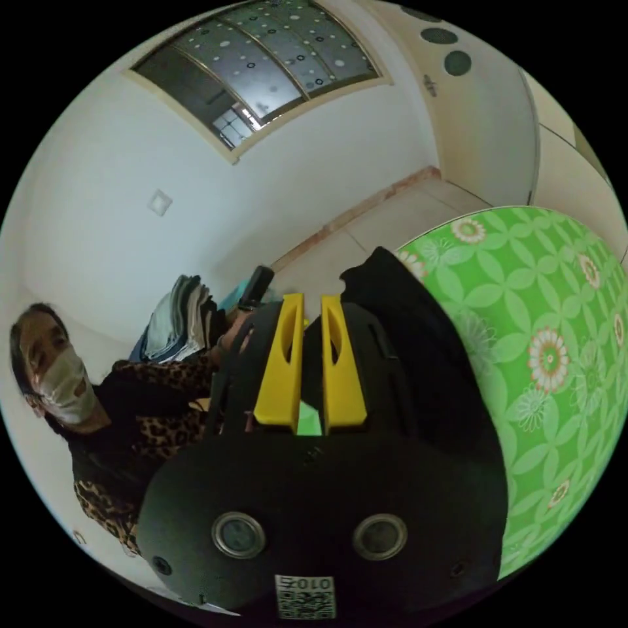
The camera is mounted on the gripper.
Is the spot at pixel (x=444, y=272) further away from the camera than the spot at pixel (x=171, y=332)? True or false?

false

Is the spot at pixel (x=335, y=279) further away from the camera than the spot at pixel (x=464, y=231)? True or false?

true

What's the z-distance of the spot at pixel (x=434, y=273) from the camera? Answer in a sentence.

The depth is 213 mm.

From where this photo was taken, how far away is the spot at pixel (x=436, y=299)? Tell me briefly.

Looks like 204 mm.

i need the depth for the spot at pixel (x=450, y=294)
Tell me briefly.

Close to 195 mm.

